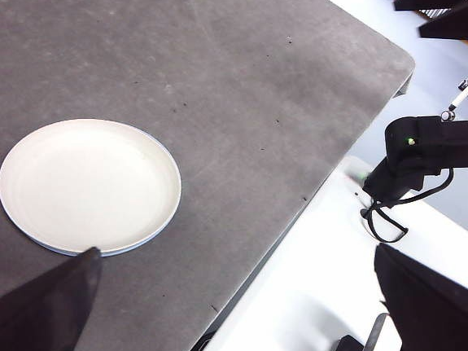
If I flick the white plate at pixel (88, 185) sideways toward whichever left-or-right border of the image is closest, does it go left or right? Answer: left
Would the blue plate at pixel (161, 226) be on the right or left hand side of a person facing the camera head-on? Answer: right
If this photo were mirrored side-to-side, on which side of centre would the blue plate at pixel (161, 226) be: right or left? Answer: right
